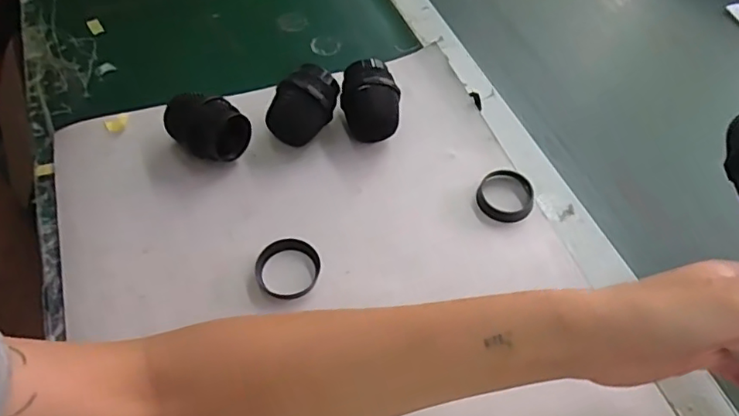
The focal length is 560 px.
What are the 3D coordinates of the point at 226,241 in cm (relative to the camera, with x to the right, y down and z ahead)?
(-10.3, 2.4, 40.5)

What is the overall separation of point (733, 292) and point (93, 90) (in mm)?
502

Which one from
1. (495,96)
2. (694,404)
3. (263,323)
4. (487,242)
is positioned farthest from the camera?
(495,96)

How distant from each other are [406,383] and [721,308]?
15.4cm

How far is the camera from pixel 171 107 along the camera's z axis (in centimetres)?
43.7

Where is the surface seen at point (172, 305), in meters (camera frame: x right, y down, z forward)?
(-0.133, 0.066, 0.380)

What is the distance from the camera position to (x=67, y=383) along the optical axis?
0.25 m

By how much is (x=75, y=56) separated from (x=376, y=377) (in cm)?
43.5

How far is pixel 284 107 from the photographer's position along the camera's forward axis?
44.3 centimetres

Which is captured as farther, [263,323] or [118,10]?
[118,10]

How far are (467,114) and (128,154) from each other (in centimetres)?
28.2

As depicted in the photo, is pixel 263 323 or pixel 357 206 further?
pixel 357 206

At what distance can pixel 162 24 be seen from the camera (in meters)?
0.56

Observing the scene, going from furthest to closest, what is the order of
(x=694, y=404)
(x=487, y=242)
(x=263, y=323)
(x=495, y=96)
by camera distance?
(x=495, y=96), (x=487, y=242), (x=694, y=404), (x=263, y=323)

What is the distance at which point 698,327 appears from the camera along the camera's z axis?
259 mm

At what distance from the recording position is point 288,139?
0.46m

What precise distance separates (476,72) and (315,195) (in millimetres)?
205

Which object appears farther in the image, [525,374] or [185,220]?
[185,220]

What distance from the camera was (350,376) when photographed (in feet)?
0.93

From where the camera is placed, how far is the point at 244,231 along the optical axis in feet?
1.34

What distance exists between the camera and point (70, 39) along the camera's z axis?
542mm

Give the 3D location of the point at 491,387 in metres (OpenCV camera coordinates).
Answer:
(0.064, 0.094, 0.290)

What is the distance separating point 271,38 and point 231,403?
372 millimetres
